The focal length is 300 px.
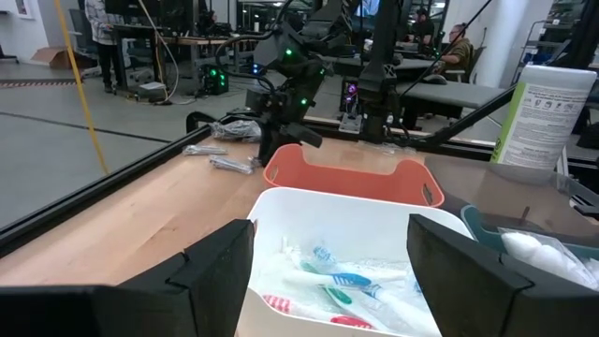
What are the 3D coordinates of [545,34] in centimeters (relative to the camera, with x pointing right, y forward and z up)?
(286.2, 353.0, 162.4)

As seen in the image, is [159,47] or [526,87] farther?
[159,47]

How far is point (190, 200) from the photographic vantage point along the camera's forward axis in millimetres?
428

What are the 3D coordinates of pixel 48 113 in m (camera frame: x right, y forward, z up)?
(-2.546, 3.004, 0.585)

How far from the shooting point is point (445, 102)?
985mm

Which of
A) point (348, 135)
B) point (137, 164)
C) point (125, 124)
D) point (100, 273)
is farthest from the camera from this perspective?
point (125, 124)

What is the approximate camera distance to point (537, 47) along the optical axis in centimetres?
349.0

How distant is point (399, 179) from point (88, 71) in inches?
213.36

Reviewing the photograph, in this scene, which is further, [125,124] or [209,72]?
[209,72]

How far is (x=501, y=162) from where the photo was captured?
1.971 ft

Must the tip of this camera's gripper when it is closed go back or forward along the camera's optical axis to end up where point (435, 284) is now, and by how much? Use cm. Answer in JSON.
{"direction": "back", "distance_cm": 2.4}

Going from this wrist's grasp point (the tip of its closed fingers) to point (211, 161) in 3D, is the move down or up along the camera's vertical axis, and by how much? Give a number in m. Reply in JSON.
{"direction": "up", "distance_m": 0.038}

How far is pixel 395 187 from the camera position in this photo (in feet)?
1.482

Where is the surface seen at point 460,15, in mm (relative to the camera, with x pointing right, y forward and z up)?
(1831, 3480, 1816)

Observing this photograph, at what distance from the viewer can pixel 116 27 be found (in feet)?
11.371

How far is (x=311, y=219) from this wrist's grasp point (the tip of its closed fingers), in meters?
0.219

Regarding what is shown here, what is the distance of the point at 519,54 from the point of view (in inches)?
141.52

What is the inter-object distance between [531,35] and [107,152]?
4.550m

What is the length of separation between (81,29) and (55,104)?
1.407m

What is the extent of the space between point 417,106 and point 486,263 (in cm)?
107.1

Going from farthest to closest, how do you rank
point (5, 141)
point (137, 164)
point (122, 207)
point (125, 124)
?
point (125, 124) > point (5, 141) > point (137, 164) > point (122, 207)

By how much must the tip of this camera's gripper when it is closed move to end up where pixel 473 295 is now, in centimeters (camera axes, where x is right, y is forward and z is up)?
(3.0, -3.9, -1.0)

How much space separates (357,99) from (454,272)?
667 millimetres

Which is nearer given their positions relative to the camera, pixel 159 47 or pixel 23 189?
pixel 23 189

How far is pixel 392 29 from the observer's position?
61.7cm

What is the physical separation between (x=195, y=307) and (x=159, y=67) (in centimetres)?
416.5

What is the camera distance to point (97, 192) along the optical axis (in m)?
0.411
